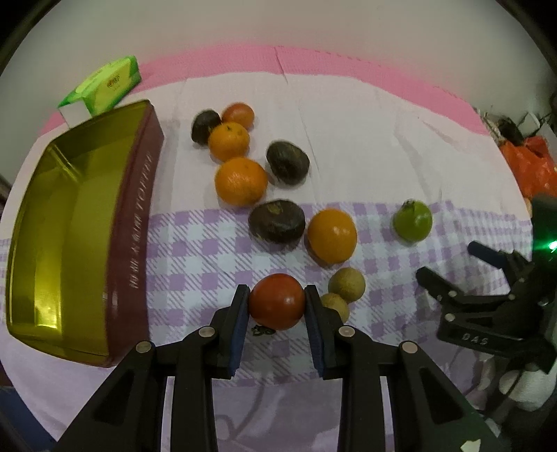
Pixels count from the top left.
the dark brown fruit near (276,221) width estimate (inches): 1.5
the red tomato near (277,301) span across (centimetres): 2.9
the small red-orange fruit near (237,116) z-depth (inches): 7.1
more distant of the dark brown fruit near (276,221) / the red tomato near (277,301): dark brown fruit
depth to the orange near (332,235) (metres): 0.136
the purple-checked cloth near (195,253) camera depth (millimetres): 153
